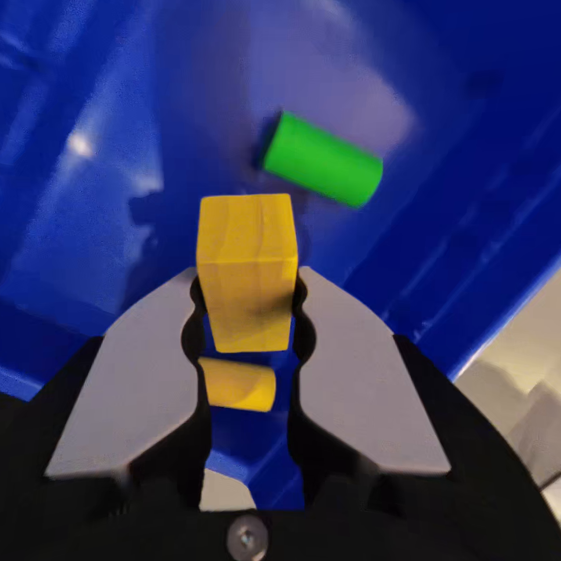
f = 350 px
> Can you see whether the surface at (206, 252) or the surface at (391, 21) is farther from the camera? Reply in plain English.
Looks like the surface at (391, 21).
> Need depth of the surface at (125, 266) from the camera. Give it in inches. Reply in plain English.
Roughly 8.3 inches from the viewpoint.
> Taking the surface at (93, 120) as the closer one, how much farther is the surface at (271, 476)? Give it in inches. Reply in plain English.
Close to 1.2 inches.
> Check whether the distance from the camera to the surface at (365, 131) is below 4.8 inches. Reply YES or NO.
NO
